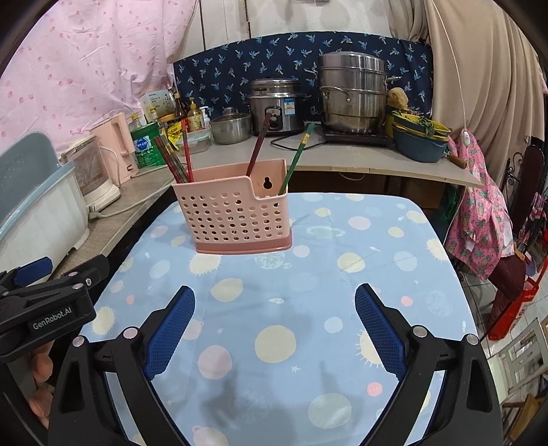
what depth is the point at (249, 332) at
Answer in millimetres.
about 260 millimetres
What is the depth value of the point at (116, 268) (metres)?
about 0.406 metres
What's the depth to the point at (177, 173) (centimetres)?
about 32.9 centimetres
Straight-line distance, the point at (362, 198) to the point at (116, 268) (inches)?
about 24.8 inches
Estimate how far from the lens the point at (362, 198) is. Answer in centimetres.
about 48.7 centimetres
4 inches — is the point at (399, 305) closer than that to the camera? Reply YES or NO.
NO
